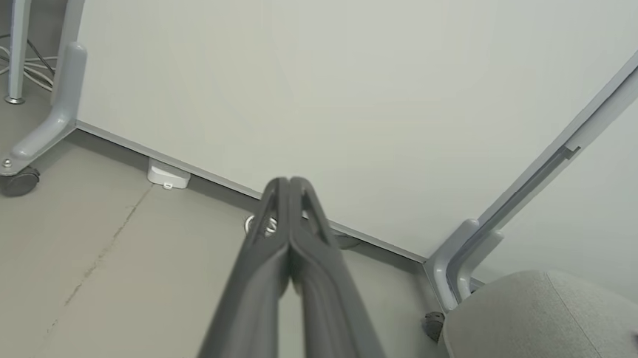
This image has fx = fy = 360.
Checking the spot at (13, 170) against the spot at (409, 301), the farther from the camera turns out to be the spot at (409, 301).
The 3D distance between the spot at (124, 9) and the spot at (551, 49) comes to 80.3 centimeters.
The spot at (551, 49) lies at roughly 68.7 centimeters from the camera.
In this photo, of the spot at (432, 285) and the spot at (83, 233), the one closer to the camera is the spot at (83, 233).
